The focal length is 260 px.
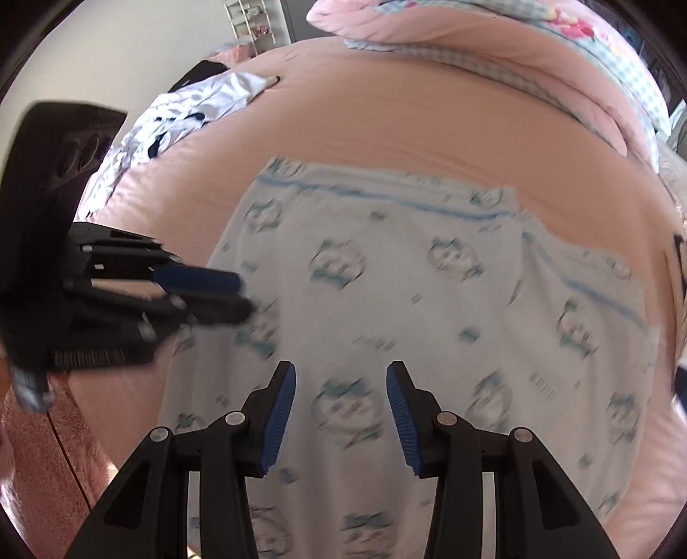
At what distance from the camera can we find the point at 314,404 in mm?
147

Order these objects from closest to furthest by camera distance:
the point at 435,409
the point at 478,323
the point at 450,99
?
the point at 435,409 → the point at 478,323 → the point at 450,99

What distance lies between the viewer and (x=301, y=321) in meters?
0.17

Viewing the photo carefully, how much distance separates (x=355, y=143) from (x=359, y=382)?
25.4cm

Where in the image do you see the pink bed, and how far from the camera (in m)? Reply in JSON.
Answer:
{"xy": [408, 129], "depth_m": 0.274}

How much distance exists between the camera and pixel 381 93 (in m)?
0.34

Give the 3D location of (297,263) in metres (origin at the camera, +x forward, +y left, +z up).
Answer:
(0.193, 0.033, 0.027)

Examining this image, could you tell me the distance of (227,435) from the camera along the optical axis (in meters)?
0.07

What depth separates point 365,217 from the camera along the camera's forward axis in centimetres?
20.1

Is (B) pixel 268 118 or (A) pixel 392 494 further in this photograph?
(B) pixel 268 118

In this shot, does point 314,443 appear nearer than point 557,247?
Yes

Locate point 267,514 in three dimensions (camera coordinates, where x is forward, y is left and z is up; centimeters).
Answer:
(12.0, 4.6, -13.2)

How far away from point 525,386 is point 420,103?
1.303 feet

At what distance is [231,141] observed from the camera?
1.040 ft

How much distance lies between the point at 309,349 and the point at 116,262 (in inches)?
5.49

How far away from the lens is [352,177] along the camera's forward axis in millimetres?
228

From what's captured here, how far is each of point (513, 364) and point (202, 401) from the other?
206 millimetres

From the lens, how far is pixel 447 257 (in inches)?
6.97
